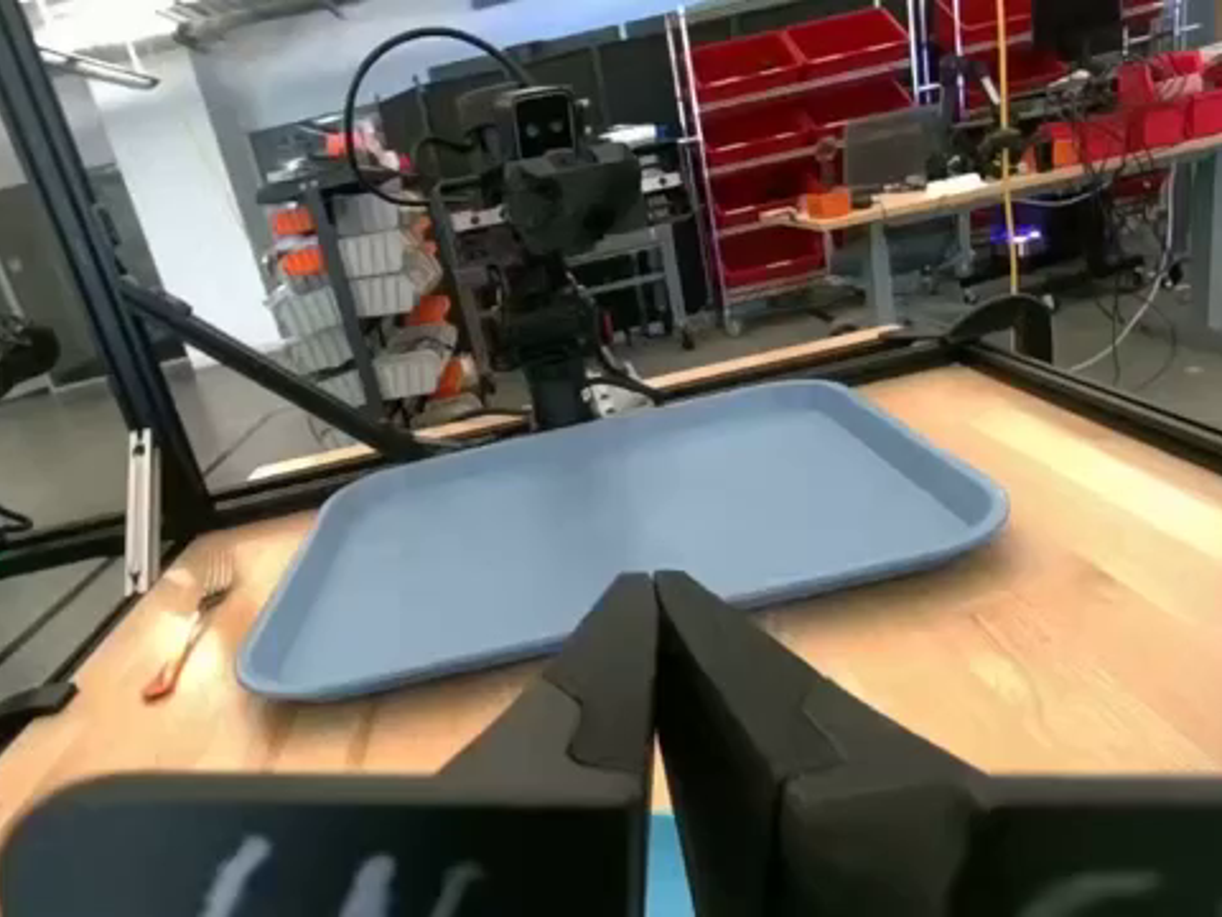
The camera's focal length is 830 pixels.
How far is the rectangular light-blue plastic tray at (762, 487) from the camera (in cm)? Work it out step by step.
Real size ~ 43.0 cm
Edges: (269, 604), (948, 454)
Size in the image = sqrt((948 - 269)**2 + (604 - 454)**2) = 695 px
Distance from the camera = focal length * real size / size in the image = 830 * 43.0 / 695 = 51.4 cm
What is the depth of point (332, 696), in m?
0.426
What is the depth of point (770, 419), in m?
0.690
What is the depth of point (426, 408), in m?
2.945
